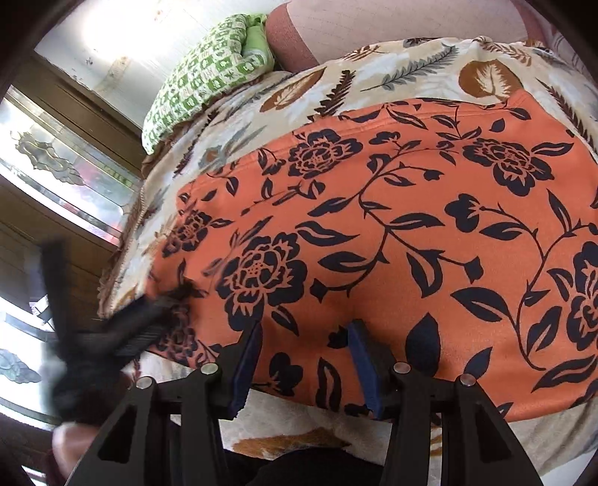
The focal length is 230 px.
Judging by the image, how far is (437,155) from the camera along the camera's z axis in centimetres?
13.3

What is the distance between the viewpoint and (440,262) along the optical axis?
105mm

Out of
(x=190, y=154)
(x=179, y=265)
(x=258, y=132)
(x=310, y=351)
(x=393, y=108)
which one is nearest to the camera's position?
(x=310, y=351)

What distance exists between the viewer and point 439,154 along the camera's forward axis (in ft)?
0.439

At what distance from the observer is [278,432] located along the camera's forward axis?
14.2 cm

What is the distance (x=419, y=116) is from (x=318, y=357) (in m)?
0.222

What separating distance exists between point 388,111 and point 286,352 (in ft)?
0.732

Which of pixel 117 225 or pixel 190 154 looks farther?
pixel 117 225

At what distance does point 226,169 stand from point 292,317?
0.219 metres

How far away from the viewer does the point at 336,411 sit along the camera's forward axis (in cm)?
10.6

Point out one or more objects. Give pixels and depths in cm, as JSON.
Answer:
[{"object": "green checked pillow", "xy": [201, 79], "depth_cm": 39.6}]

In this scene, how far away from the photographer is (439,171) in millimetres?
128

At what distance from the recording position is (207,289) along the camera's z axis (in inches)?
6.96

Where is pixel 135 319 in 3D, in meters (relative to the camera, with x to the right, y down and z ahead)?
(-0.114, 0.038, 0.122)

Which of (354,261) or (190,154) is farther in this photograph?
(190,154)

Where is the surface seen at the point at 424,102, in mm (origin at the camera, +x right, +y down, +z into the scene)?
(121, -160, 164)

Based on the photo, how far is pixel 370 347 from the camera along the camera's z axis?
8.9 cm

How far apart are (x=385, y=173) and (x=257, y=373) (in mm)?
161
